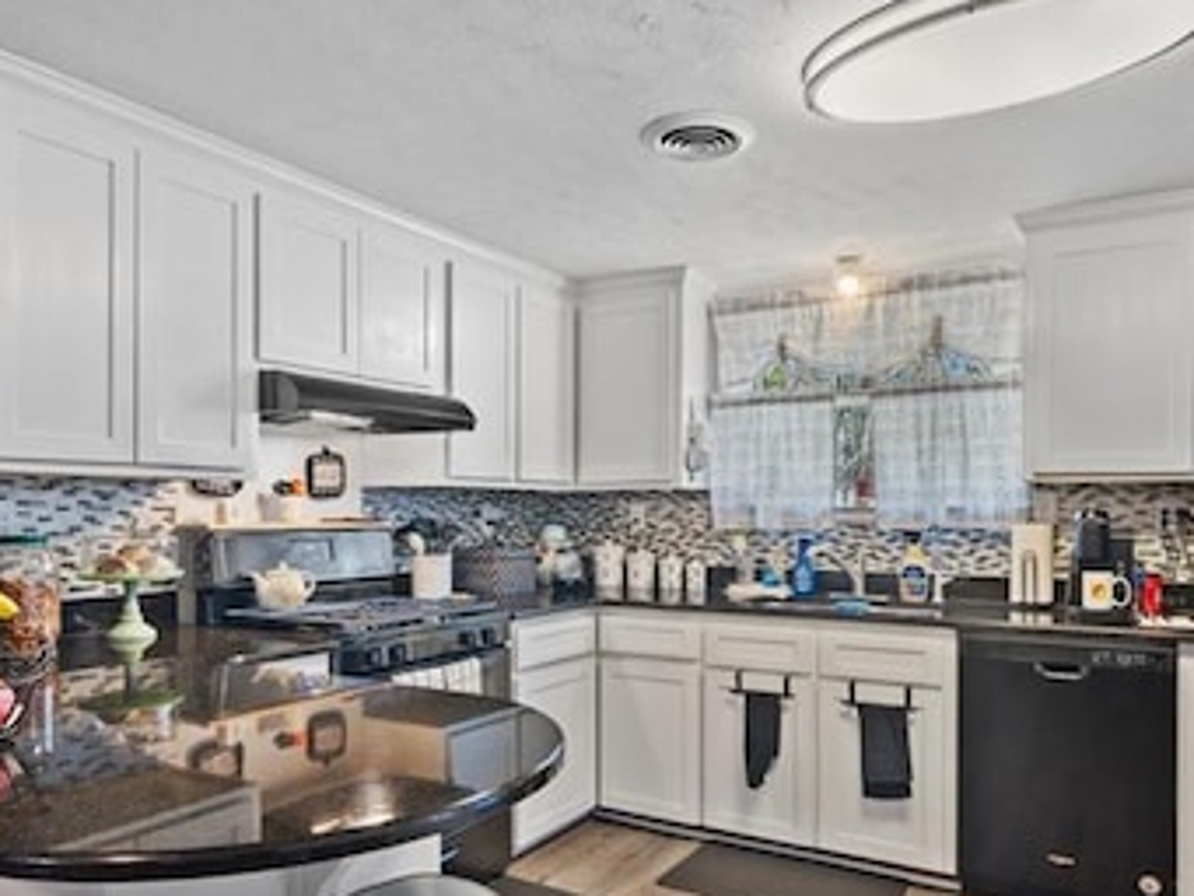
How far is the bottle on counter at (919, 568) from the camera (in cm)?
359.6
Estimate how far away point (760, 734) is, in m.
3.268
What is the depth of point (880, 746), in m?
3.031
